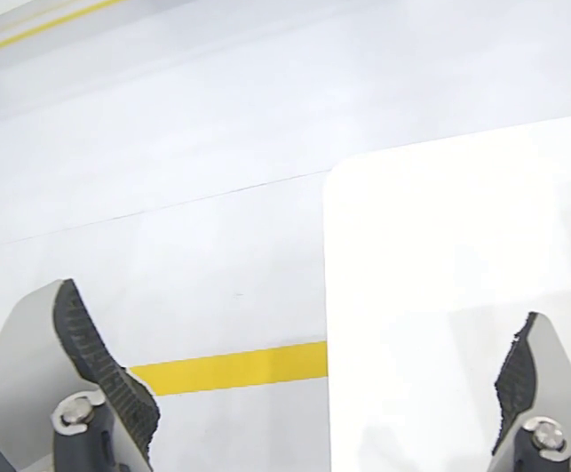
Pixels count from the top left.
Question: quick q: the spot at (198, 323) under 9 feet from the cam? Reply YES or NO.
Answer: YES.

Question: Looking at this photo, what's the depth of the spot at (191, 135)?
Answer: 5.6 feet.

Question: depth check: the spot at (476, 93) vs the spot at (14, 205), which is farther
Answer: The spot at (14, 205).

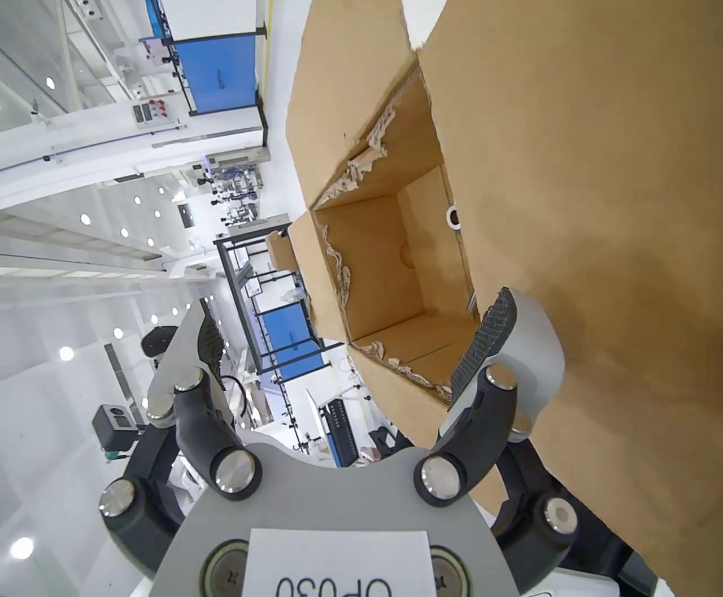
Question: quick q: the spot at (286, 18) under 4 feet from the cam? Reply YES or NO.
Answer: NO.

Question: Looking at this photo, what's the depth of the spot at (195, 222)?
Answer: 18.6 feet.

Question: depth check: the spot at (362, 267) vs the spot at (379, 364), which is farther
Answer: The spot at (362, 267).

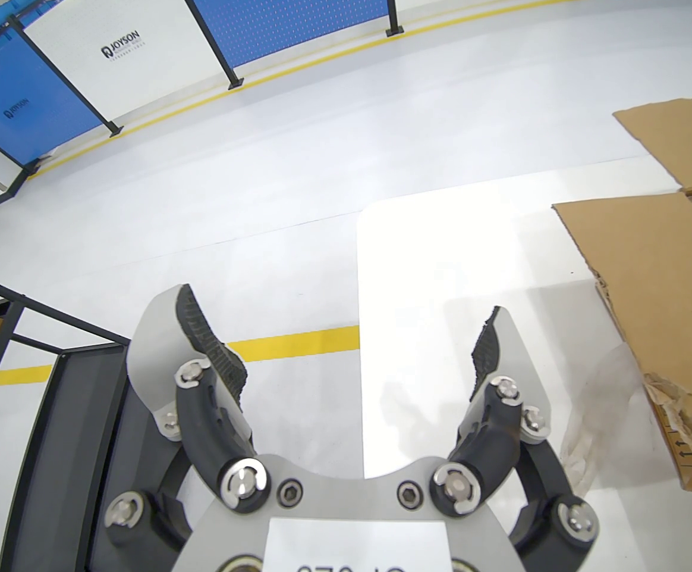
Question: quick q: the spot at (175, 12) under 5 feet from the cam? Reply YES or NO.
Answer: NO.

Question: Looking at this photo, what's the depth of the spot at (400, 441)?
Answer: 1.0 feet.

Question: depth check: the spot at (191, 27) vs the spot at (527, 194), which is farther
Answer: The spot at (191, 27).

